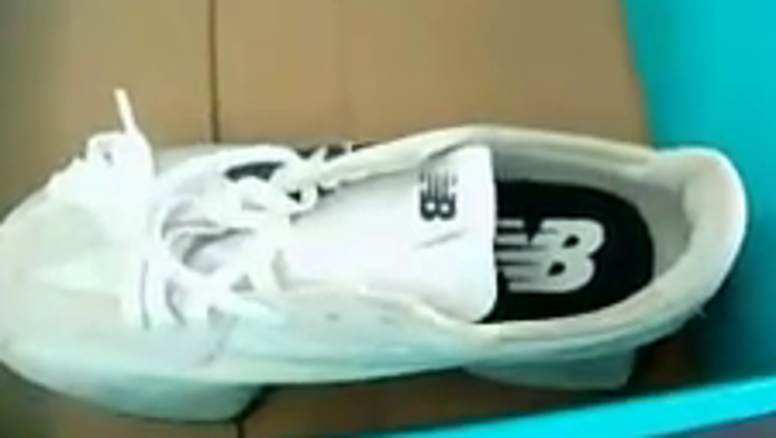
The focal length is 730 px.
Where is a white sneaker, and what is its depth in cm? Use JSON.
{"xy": [167, 284], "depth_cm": 21.8}
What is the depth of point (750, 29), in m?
0.250
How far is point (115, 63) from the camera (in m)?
0.308
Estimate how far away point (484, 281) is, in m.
0.207
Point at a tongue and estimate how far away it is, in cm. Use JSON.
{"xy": [401, 232], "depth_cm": 21.1}
